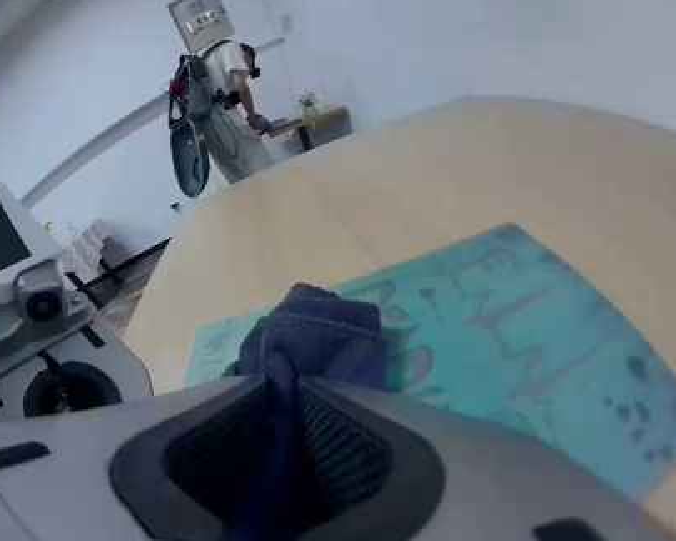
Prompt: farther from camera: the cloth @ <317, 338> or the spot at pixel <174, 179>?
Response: the spot at pixel <174, 179>

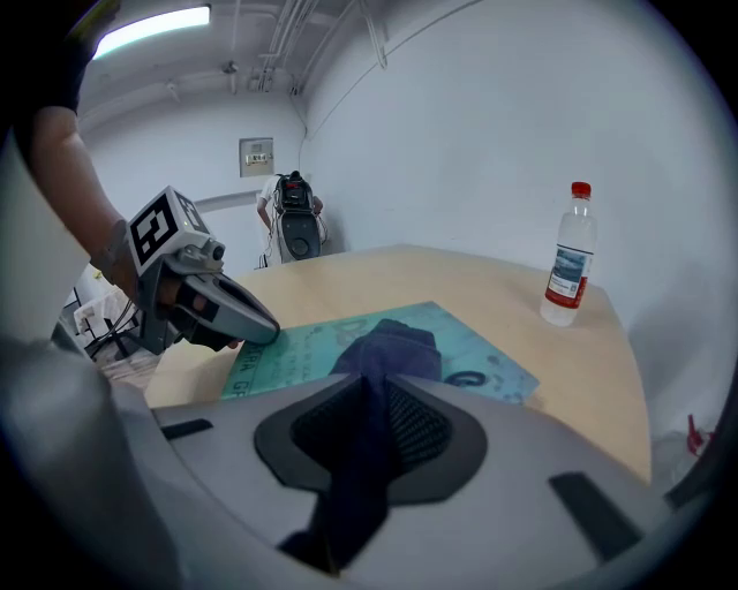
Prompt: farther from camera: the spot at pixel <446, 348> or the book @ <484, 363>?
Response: the spot at pixel <446, 348>

